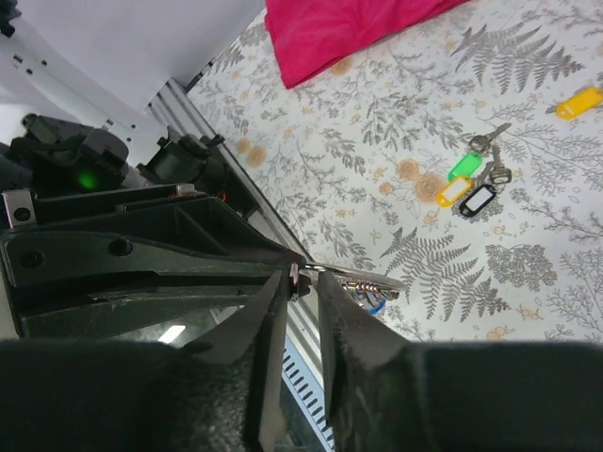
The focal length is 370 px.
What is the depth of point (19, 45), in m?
0.384
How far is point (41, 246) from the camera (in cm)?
14.4
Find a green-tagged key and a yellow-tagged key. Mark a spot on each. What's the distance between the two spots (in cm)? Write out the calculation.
Green-tagged key: at (469, 162), depth: about 46.0 cm
Yellow-tagged key: at (459, 185), depth: about 45.7 cm
Difference in the image plane: about 3.3 cm
Depth difference = 46.0 - 45.7 = 0.3 cm
Total distance = sqrt(difference in the image plane^2 + depth difference^2) = sqrt(3.3^2 + 0.3^2) = 3.3 cm
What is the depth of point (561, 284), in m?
0.389
